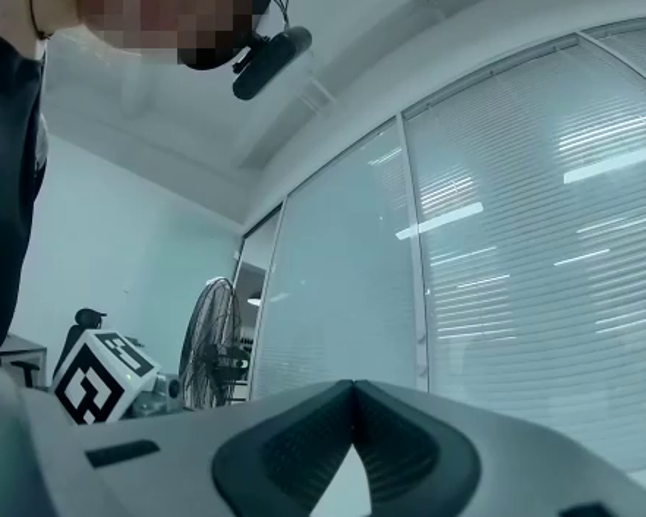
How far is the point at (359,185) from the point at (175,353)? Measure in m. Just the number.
1.866
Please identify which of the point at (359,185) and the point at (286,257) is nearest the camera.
point at (359,185)
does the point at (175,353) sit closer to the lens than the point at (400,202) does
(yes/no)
No
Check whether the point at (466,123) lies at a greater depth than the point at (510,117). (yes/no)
Yes
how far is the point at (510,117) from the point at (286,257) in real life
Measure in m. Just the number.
1.303
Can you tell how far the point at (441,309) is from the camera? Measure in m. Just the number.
0.564
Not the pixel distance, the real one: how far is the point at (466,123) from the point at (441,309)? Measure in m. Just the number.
0.759
